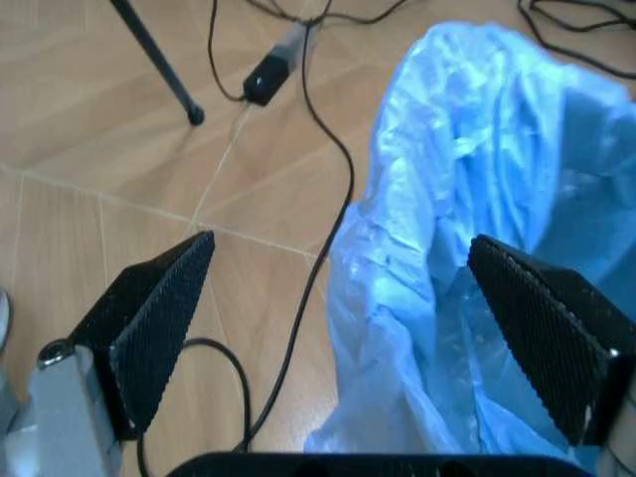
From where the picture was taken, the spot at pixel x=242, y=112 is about 64 centimeters away.
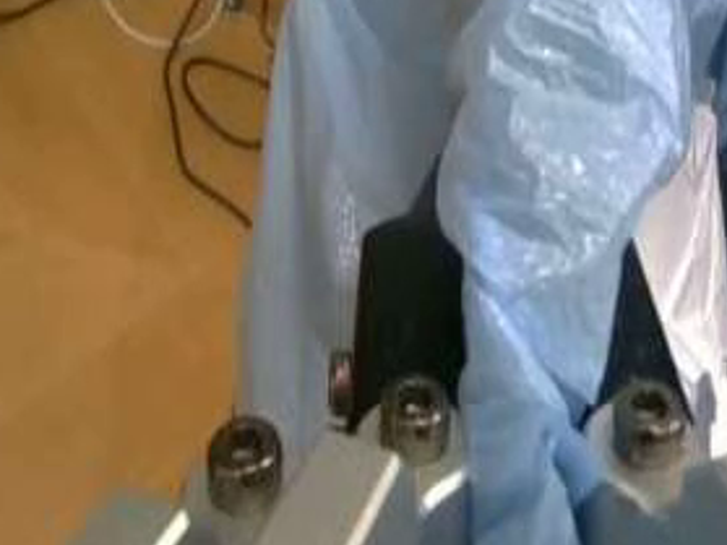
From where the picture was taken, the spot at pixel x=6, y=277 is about 97 centimeters away.
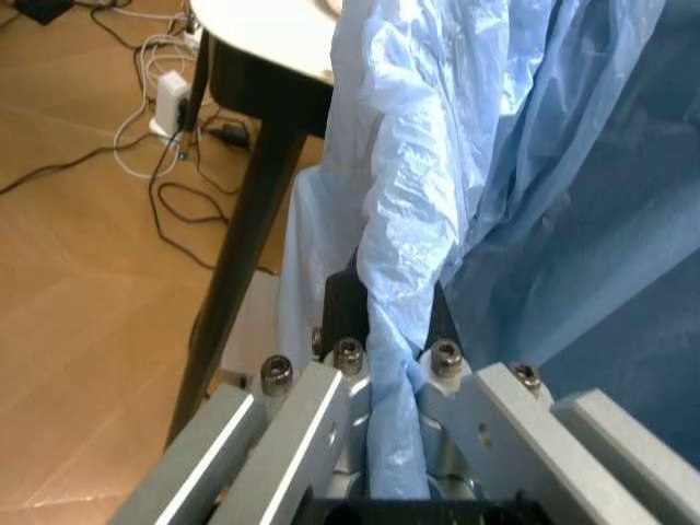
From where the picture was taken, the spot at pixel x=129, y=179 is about 102 centimeters away.
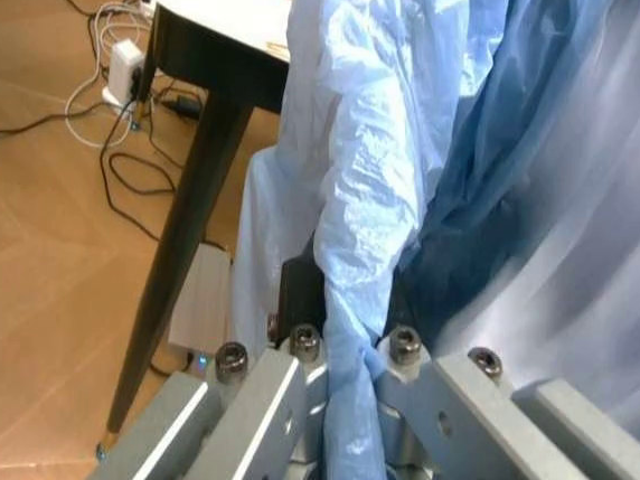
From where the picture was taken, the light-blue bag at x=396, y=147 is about 12 centimeters away.
